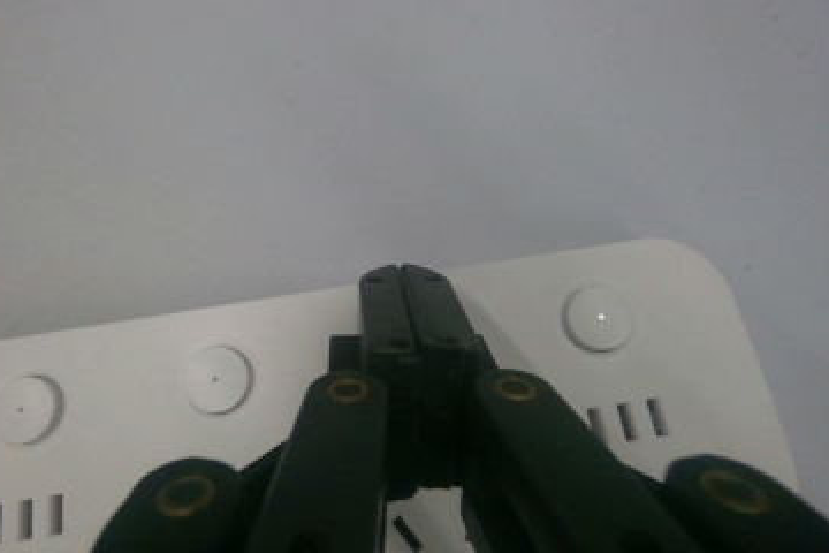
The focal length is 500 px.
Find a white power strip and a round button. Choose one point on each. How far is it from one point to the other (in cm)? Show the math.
White power strip: at (14, 432), depth: about 10.6 cm
Round button: at (597, 316), depth: about 10.9 cm
Offset in the image plane: about 12.8 cm
Depth offset = 10.9 - 10.6 = 0.3 cm
Distance = sqrt(offset in the image plane^2 + depth offset^2) = sqrt(12.8^2 + 0.3^2) = 12.8 cm
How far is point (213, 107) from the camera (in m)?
0.16
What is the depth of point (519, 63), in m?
0.16
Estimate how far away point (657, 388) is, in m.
0.10
